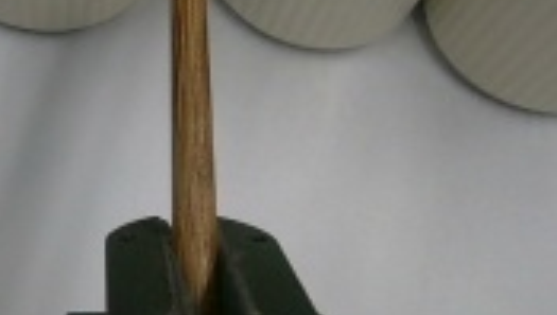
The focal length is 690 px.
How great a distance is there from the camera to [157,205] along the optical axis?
0.748 feet

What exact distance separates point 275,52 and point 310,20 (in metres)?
0.020

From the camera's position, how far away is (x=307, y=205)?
0.245 meters

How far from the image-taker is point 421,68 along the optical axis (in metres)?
0.288

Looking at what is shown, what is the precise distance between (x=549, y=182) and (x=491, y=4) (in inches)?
2.70

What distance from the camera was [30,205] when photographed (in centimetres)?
21.4

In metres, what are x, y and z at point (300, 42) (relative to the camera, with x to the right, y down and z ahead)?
(0.006, -0.042, 0.269)

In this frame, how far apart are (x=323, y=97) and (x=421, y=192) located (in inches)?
1.94

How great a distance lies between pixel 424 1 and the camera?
0.295 metres

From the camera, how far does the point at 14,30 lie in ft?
0.800

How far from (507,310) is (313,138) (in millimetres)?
87

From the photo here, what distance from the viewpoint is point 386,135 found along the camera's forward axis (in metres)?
0.269

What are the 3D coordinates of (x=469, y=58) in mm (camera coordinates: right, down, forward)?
(67, -35, 280)

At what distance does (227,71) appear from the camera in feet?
0.860

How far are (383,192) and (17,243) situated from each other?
0.128 metres

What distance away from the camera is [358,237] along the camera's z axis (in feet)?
0.803

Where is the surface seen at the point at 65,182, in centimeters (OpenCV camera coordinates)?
(-7.1, 0.8, 22.2)
